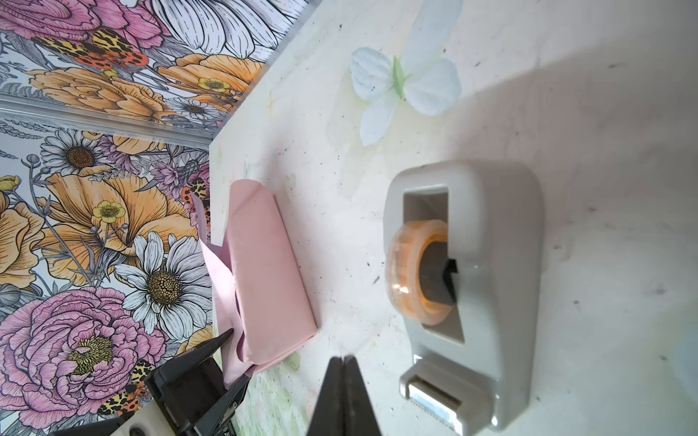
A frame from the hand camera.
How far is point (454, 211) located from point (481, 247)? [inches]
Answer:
0.6
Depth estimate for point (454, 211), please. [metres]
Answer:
0.095
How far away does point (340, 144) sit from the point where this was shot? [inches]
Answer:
9.3
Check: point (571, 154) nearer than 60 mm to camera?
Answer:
no
